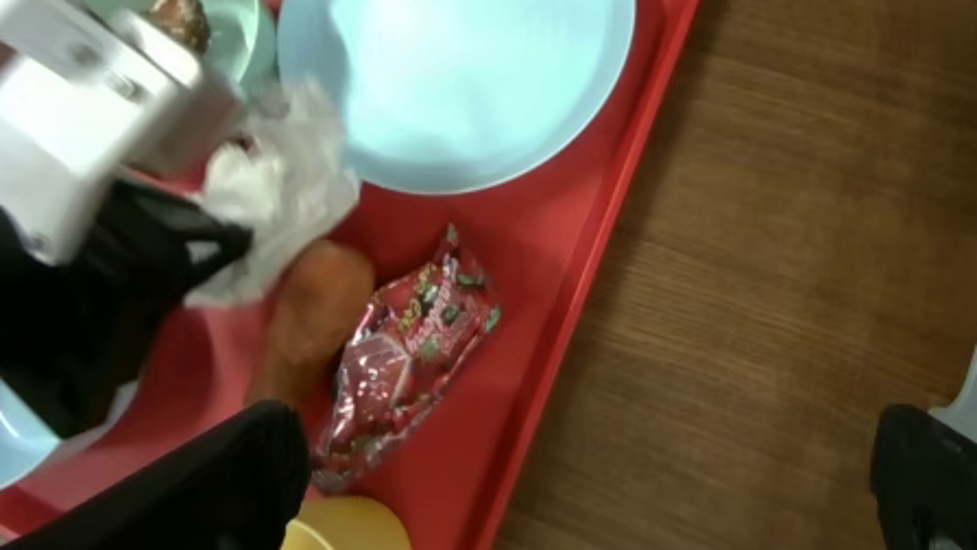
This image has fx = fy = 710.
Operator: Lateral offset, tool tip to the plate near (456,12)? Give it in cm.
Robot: 6.9 cm left, roughly.
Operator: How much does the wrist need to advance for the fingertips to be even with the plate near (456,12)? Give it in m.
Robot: Something like 0.304 m.
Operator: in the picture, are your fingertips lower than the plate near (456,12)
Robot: Yes.
